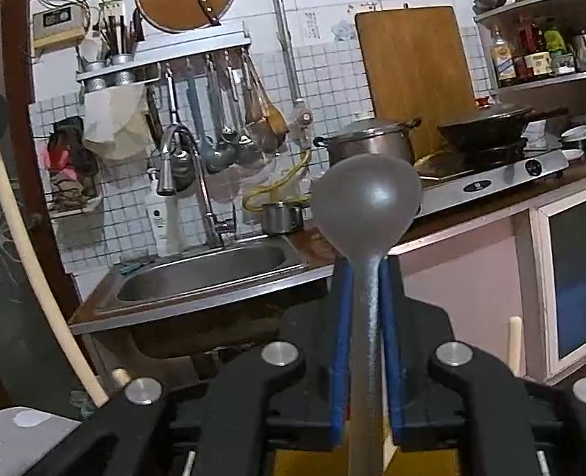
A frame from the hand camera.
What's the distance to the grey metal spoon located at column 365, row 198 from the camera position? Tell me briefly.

Somewhere near 0.14 meters.

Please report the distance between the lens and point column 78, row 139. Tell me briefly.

Roughly 1.26 meters from the viewpoint.

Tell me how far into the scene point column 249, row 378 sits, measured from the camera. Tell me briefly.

I'd estimate 0.08 meters.

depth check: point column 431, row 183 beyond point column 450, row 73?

no

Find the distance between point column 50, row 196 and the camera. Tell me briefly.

1.38 meters, roughly.

